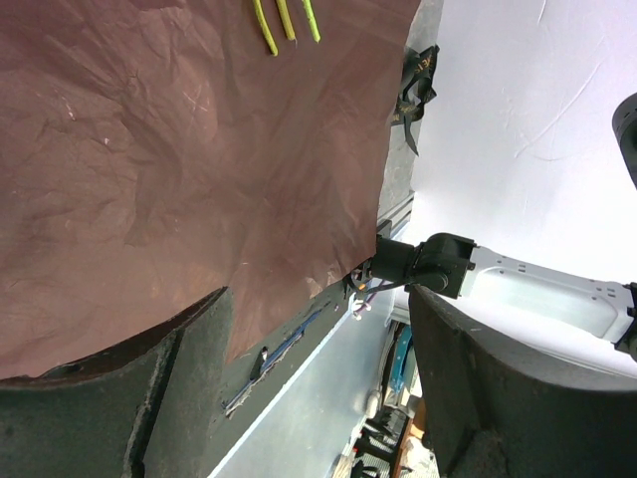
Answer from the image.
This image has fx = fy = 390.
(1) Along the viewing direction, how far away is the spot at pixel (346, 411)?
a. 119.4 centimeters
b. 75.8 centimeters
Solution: b
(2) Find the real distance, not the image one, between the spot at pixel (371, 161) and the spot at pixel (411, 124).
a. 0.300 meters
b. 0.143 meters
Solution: a
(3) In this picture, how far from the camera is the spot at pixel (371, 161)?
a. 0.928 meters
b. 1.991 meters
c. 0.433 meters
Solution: c
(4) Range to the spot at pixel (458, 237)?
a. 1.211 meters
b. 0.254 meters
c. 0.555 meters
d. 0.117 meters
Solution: c
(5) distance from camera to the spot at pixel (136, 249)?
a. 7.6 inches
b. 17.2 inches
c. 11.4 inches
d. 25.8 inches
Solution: a
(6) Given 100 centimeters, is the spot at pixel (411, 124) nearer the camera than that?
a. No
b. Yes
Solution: b
